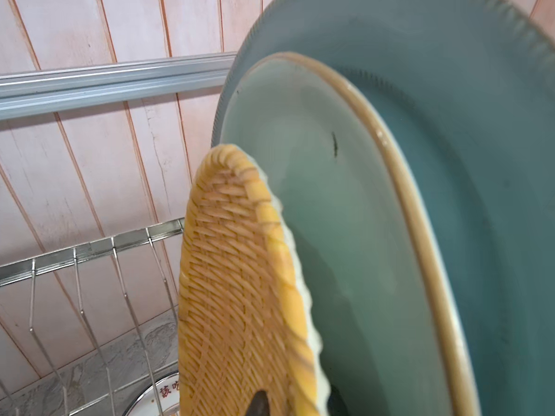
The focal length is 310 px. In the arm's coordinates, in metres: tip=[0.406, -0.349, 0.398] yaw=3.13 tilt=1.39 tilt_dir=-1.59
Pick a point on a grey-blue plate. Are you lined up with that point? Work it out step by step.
Grey-blue plate: pixel (535, 180)
Where the gripper would land if it went straight down: (292, 406)
Offset right in the picture ≈ 0.046 m
Offset up in the picture ≈ 0.012 m
Picture right, in the arm's axes = (cos(yaw), sin(yaw)) = (cos(3.13), sin(3.13)) = (-1.000, 0.012)
Picture up, in the arm's axes = (-sin(yaw), cos(yaw)) = (-0.012, -1.000)
Move = offset right * picture right + offset up * picture up = 0.046 * (-1.000, 0.012) + 0.012 * (-0.012, -1.000) = (-0.046, -0.011) m
New position = tip + move = (0.406, -0.349) + (-0.046, -0.011) = (0.360, -0.360) m
Length of the move = sqrt((-0.046)^2 + (-0.011)^2) = 0.047 m
Lined up (within 0.02 m)? 0.047 >= 0.02, so no
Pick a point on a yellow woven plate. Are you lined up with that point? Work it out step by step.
Yellow woven plate: pixel (239, 300)
Where the gripper would land if it went straight down: (292, 406)
Offset right in the picture ≈ -0.023 m
Offset up in the picture ≈ 0.045 m
Picture right, in the arm's axes = (cos(yaw), sin(yaw)) = (cos(3.13), sin(3.13)) = (-1.000, 0.012)
Picture up, in the arm's axes = (-sin(yaw), cos(yaw)) = (-0.012, -1.000)
Move = offset right * picture right + offset up * picture up = -0.023 * (-1.000, 0.012) + 0.045 * (-0.012, -1.000) = (0.022, -0.045) m
New position = tip + move = (0.406, -0.349) + (0.022, -0.045) = (0.428, -0.394) m
Length of the move = sqrt(0.022^2 + (-0.045)^2) = 0.050 m
Lined up (within 0.02 m)? 0.050 >= 0.02, so no
